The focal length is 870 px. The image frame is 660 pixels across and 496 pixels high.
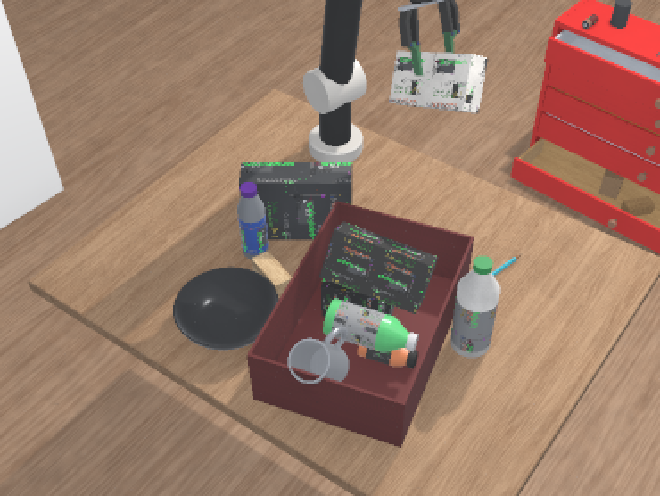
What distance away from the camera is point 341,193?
160.2cm

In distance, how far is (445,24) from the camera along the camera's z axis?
1472mm

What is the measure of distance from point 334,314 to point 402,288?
120 mm

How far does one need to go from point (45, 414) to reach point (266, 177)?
1.13 m

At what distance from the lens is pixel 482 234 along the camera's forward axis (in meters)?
1.69

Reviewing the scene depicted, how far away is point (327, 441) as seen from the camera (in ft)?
4.49

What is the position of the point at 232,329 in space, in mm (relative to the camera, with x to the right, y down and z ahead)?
(-172, 144, 1531)

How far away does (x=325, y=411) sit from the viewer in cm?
137.0

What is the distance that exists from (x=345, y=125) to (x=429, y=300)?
444 mm

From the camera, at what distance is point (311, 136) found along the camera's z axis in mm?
1858

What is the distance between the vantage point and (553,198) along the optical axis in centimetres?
285.9

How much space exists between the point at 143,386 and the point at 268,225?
924 mm

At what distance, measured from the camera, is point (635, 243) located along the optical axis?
2737 millimetres

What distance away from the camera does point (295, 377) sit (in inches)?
51.94

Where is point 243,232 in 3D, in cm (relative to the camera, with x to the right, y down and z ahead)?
(-16.0, -2.7, 161.2)

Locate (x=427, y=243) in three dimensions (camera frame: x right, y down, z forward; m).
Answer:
(0.176, -0.008, 1.568)
